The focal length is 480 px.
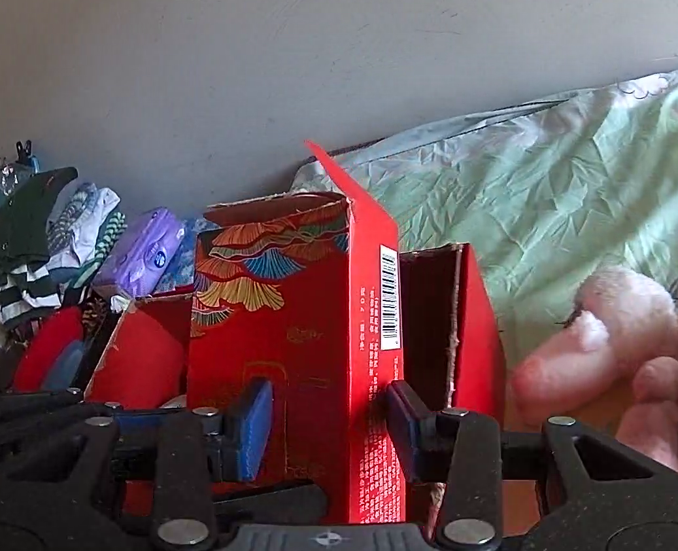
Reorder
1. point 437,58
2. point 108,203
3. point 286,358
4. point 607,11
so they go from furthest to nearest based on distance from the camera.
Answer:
1. point 108,203
2. point 437,58
3. point 607,11
4. point 286,358

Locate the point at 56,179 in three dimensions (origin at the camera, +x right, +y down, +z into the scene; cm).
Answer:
(-49.0, -16.6, 73.6)

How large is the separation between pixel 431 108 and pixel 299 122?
0.20 meters

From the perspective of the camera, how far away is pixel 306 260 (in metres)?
0.14

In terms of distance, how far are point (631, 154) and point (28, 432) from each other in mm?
543

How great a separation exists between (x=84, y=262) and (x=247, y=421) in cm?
74.6

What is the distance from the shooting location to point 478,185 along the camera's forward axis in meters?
0.51

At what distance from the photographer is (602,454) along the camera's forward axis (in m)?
0.08

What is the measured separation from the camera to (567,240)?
1.354 feet

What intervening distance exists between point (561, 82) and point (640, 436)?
506mm

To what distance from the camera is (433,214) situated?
1.707 ft

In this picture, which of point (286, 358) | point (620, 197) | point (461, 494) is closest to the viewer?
point (461, 494)

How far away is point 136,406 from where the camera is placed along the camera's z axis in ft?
1.29

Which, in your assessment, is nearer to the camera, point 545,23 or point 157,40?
point 545,23

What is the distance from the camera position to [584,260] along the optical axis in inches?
15.20

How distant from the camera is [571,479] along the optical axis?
66mm

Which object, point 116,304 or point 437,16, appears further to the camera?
point 116,304

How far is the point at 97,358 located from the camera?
0.61 metres

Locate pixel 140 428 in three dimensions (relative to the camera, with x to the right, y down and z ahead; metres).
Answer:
(-0.041, 0.032, 0.091)

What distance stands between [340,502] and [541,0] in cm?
58.1

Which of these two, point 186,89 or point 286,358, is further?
point 186,89

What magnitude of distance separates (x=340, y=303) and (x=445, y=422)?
0.156ft

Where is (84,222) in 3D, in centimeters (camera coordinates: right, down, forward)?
(-43.2, -8.9, 74.6)
